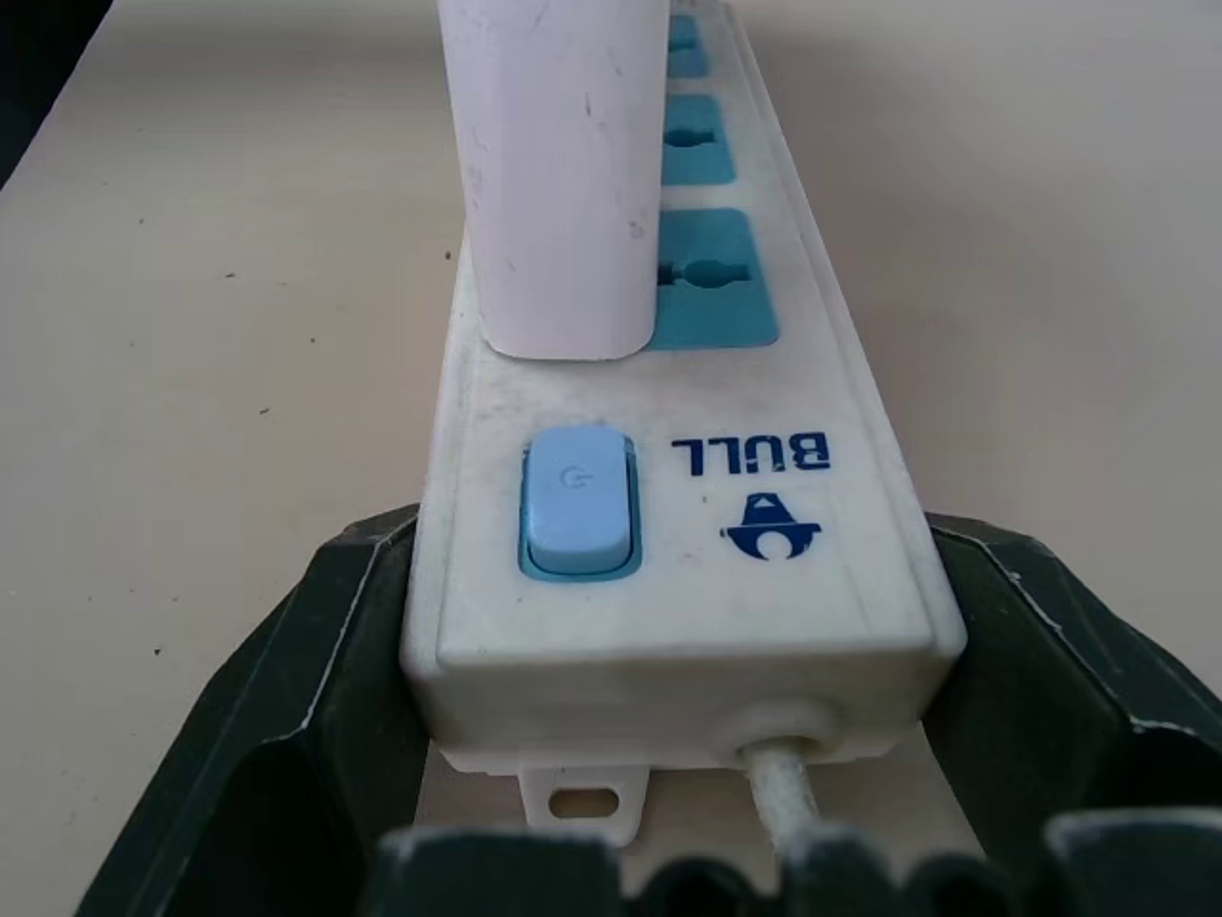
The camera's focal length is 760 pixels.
Q: Which side of the light blue switch, left or right from the camera's view, is farther from the power strip for a hand to reach in?
A: left
Q: Which direction, left or right in the image, do you nudge the light blue switch to move it farther from the power strip?
A: left
